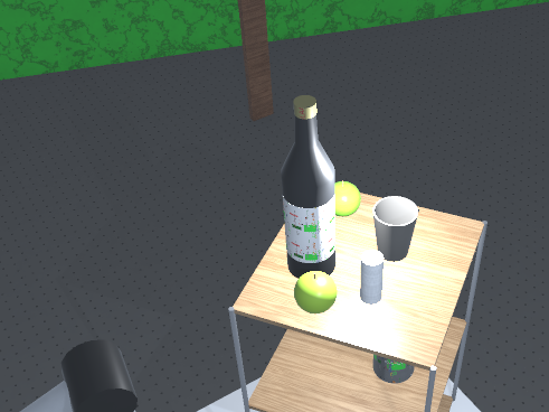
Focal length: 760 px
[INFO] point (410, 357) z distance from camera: 1046 mm.
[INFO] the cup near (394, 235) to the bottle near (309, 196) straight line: 168 mm.
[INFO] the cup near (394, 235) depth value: 1141 mm.
